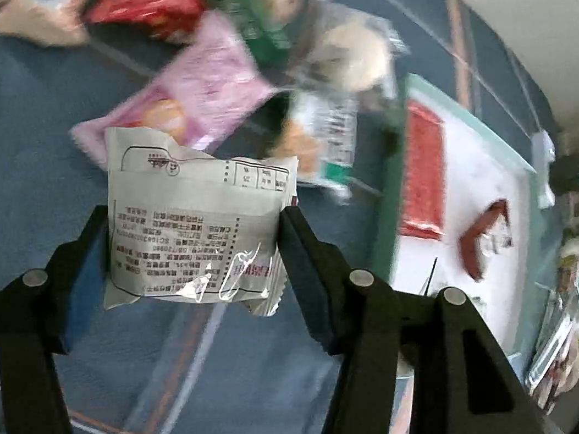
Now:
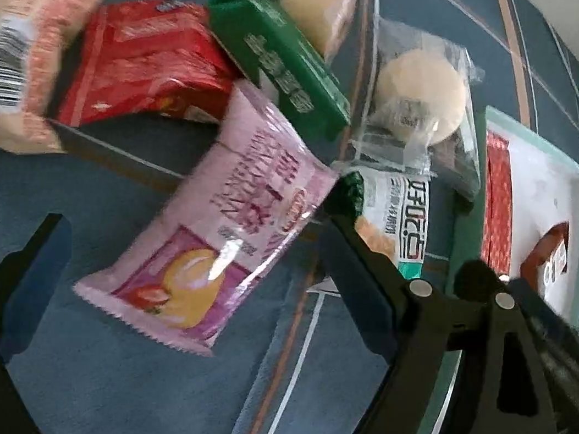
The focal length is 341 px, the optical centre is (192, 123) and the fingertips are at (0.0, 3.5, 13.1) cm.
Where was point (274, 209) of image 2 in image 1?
[225, 90]
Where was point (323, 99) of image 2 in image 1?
[266, 31]
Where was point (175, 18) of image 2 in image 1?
out of view
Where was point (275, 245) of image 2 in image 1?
[226, 116]
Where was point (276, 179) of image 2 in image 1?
[229, 72]
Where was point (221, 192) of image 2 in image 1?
[190, 71]
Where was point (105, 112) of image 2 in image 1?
[120, 16]
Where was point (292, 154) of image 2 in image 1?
[242, 60]
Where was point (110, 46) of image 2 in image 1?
out of view
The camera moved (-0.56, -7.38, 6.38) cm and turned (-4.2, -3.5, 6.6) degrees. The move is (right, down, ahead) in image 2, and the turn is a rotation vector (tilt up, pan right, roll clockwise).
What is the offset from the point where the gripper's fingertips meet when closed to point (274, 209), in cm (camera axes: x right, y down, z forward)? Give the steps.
In image 1: (225, 90)
Lens distortion: small
With the camera's turn undone = (225, 90) rotated by (4.2, 3.5, -6.6) degrees = (241, 59)
Parallax in y = 59 - 209 = -150 px
Pixels from centre = 59 - 123 = -64 px
Depth = (focal length * move down - pixels from centre * move ahead) / parallax = (341 * (-7.38) - (-64) * 6.38) / (-150) = (-2516.58 - (-408.32)) / (-150) = -2108.26 / (-150) = 14.1 cm
Right of the camera ~ 3.5 cm
Down from the camera ~ 3.7 cm
From the fingertips = (right, down, depth) - fingertips = (3.5, 3.7, 14.1) - (0.0, 3.5, 13.1) = (3.5, 0.2, 1.0) cm
Between the fingers? maybe
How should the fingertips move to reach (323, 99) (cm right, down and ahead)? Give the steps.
In image 1: (266, 31)
Lens distortion: small
With the camera's turn undone = (266, 31) rotated by (4.2, 3.5, -6.6) degrees = (277, -7)
Parallax in y = -7 - 99 = -106 px
Pixels from centre = -7 - 123 = -130 px
Depth = (focal length * move down - pixels from centre * move ahead) / parallax = (341 * (-7.38) - (-130) * 6.38) / (-106) = (-2516.58 - (-829.4)) / (-106) = -1687.18 / (-106) = 15.9 cm
Right of the camera ~ 6.5 cm
Down from the camera ~ -1.2 cm
From the fingertips = (right, down, depth) - fingertips = (6.5, -1.2, 15.9) - (0.0, 3.5, 13.1) = (6.5, -4.7, 2.8) cm
Between the fingers? no
